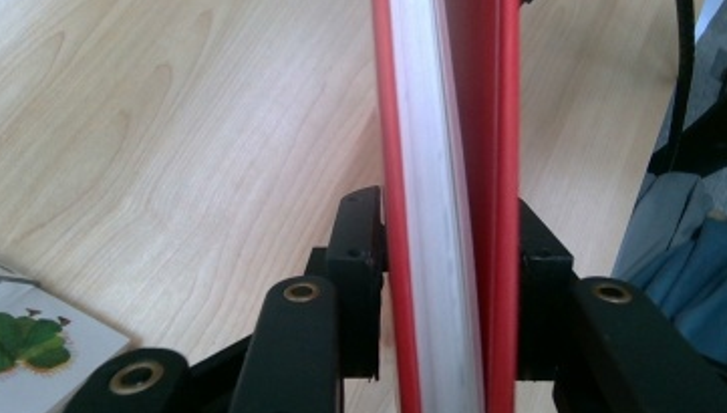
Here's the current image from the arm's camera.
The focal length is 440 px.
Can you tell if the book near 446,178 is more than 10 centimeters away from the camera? No.
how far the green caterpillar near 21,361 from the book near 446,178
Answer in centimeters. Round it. 22 centimeters or so.
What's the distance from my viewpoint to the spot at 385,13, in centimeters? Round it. Close to 7 centimeters.
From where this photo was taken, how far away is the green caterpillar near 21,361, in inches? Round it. 8 inches.
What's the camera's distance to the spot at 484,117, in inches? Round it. The camera is 3 inches from the spot at 484,117.
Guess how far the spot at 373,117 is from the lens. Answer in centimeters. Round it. The depth is 32 centimeters.
